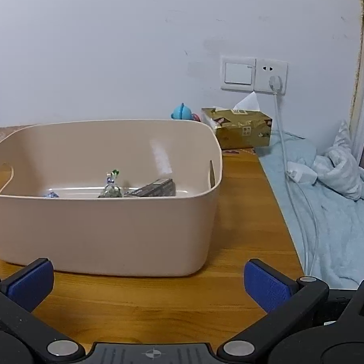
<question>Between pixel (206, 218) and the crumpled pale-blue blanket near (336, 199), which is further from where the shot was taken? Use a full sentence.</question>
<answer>Comparing the crumpled pale-blue blanket near (336, 199) with pixel (206, 218), the object at greater depth is the crumpled pale-blue blanket near (336, 199).</answer>
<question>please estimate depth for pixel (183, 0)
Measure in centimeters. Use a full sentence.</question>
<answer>Along the camera's viewing axis, pixel (183, 0) is 62.6 cm out.</answer>
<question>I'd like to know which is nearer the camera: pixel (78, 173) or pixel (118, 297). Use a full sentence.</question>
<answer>In this photo, of pixel (78, 173) and pixel (118, 297), the one closer to the camera is pixel (118, 297).</answer>
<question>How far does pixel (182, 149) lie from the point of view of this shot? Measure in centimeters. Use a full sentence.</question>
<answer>The camera is separated from pixel (182, 149) by 44.1 cm.</answer>
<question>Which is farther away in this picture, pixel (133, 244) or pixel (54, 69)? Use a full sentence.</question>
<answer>Between pixel (54, 69) and pixel (133, 244), the one that lies farther from the camera is pixel (54, 69).</answer>
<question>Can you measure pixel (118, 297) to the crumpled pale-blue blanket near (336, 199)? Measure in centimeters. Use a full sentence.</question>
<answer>The actual distance between pixel (118, 297) and the crumpled pale-blue blanket near (336, 199) is close to 50.2 cm.</answer>
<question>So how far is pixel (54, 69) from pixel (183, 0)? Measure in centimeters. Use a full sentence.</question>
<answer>The distance from pixel (54, 69) to pixel (183, 0) is 37.9 cm.</answer>
